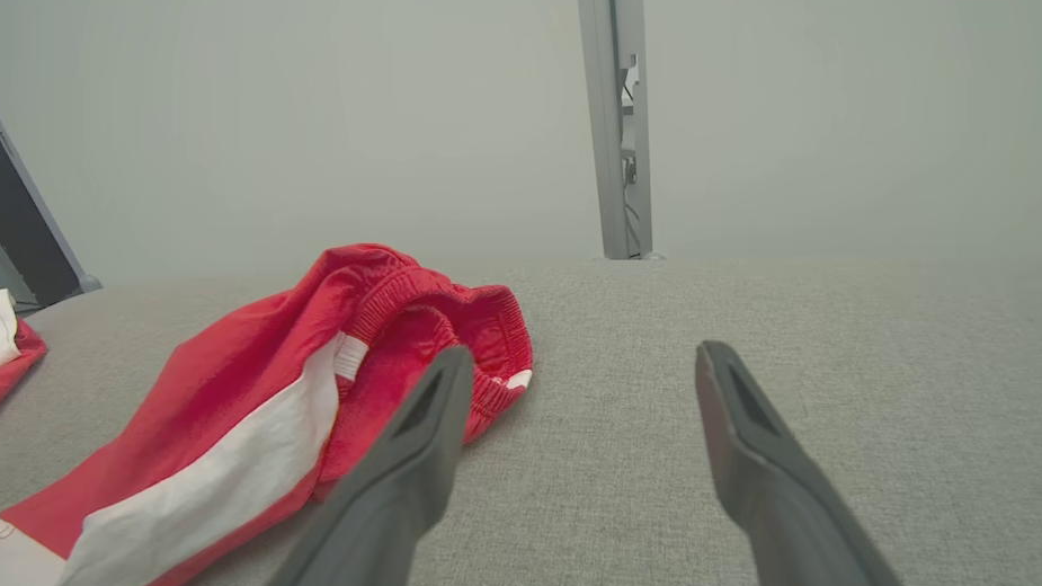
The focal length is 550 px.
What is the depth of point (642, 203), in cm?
75.8
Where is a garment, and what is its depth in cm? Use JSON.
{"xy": [278, 392], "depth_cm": 23.1}
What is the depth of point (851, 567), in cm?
6.3
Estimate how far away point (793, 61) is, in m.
0.632
